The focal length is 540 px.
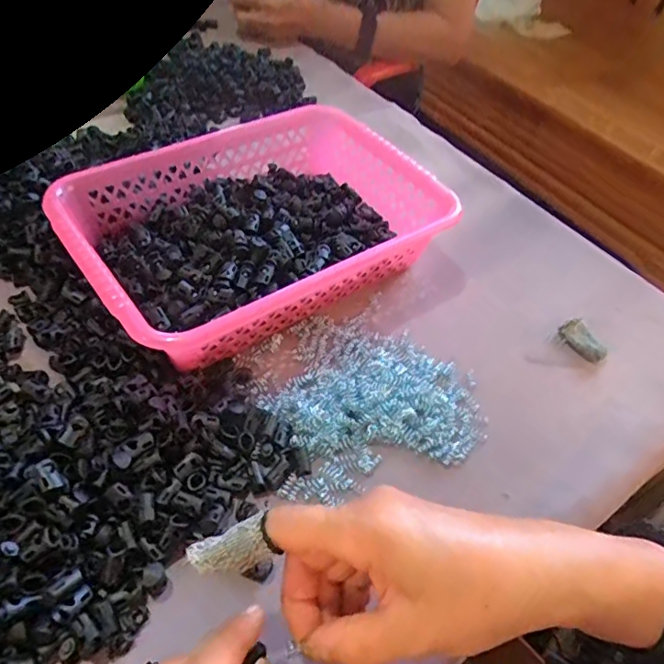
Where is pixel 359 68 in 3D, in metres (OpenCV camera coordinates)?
(0.048, -0.455, 0.924)

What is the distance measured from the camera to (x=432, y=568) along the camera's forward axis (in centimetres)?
22.6

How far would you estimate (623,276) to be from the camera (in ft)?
1.85

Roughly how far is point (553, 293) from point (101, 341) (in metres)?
0.42

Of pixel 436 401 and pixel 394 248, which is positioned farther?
pixel 394 248

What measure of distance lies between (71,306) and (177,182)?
0.508 feet

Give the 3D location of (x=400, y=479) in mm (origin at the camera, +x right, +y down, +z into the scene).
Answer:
(49, 106, 385)

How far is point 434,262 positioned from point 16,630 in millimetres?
441

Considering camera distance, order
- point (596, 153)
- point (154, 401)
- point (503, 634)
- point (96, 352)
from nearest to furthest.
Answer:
1. point (503, 634)
2. point (154, 401)
3. point (96, 352)
4. point (596, 153)

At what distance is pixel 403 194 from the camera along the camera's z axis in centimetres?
52.7

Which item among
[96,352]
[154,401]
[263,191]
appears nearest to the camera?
[154,401]

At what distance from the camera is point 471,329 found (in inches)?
19.18

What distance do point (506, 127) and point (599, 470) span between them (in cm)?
122.0

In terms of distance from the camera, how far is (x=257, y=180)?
0.52 metres

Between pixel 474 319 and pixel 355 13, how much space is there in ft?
2.04

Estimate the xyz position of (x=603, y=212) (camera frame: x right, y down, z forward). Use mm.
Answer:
(625, -276, 1236)

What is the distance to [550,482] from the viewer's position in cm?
38.5

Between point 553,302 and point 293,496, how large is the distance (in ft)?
1.08

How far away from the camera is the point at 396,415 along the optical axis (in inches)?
15.76

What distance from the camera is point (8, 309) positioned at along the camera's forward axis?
0.44 meters

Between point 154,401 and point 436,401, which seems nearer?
point 154,401

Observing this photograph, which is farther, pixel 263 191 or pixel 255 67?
pixel 255 67

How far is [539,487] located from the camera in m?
0.39
